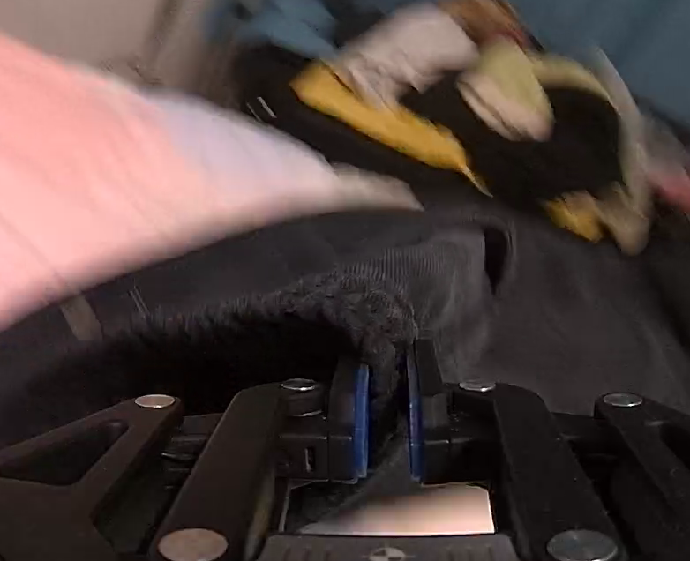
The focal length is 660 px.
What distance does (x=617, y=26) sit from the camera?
5.011ft

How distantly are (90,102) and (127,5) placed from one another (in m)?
1.146

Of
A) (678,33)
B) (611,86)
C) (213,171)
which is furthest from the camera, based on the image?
(678,33)

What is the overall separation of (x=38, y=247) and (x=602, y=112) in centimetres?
116.6

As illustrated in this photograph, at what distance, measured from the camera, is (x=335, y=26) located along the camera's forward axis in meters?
1.403

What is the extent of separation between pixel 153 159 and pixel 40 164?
0.341ft

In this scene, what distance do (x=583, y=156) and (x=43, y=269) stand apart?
1088 millimetres

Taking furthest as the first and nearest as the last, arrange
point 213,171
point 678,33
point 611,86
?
point 678,33, point 611,86, point 213,171

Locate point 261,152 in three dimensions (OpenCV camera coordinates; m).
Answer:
(-0.082, -0.124, 0.637)

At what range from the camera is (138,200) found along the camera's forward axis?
516mm

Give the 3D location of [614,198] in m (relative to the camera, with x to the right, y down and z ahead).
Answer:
(0.573, -0.167, 1.325)

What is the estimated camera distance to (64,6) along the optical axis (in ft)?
4.977

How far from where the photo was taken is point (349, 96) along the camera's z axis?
1.205m

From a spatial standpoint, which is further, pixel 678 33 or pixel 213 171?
pixel 678 33

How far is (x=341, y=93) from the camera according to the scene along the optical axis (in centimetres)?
121.4

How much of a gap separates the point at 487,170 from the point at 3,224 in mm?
940

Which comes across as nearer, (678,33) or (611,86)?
(611,86)

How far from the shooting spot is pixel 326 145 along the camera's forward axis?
1.126m

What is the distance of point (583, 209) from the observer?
1280 millimetres

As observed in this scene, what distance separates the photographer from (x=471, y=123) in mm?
1208

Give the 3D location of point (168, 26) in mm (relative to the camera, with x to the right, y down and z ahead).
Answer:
(-391, -542, 1336)

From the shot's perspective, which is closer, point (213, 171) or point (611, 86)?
point (213, 171)

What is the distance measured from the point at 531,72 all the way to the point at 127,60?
3.102 ft
